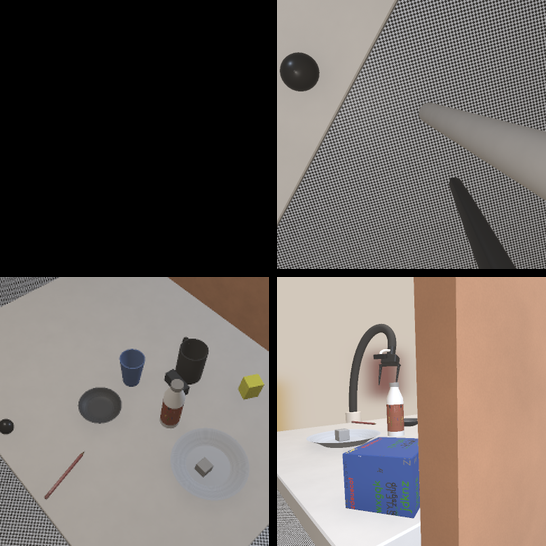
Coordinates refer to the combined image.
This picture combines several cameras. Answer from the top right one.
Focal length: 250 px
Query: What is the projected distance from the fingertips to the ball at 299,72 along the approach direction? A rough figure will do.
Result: 14 cm
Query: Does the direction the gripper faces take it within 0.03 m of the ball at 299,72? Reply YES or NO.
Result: NO
